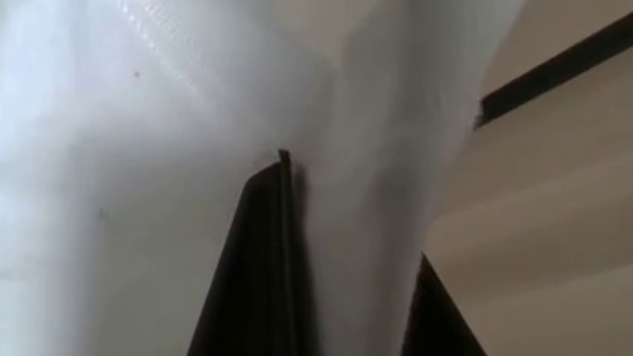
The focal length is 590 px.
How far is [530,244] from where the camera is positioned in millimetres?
880

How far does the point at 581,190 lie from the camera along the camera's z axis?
2.596ft

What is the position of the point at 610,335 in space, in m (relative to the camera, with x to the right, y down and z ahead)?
(0.429, 0.232, 0.883)

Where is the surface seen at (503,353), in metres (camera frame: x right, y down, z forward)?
(0.320, 0.304, 1.026)

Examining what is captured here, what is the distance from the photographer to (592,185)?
77.9cm

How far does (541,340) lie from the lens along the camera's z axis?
3.184 feet

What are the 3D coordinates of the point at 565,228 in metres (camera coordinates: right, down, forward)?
(0.340, 0.071, 0.834)

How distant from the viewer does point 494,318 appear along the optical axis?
100.0 centimetres

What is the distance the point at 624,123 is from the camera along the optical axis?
0.72 m

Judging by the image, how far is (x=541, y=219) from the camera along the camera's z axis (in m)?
0.85

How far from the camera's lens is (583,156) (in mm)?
765

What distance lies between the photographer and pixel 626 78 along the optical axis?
68.8 centimetres
